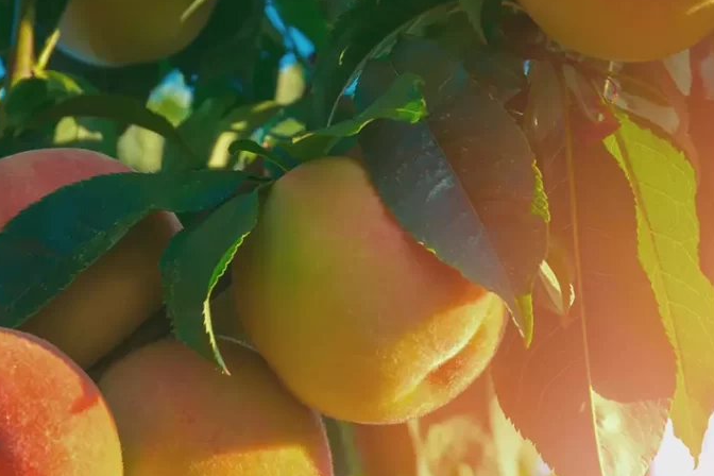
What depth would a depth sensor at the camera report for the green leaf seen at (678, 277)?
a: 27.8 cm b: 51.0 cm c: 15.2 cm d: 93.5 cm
b
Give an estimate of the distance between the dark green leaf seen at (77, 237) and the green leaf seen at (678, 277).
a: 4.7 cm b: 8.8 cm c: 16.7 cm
c
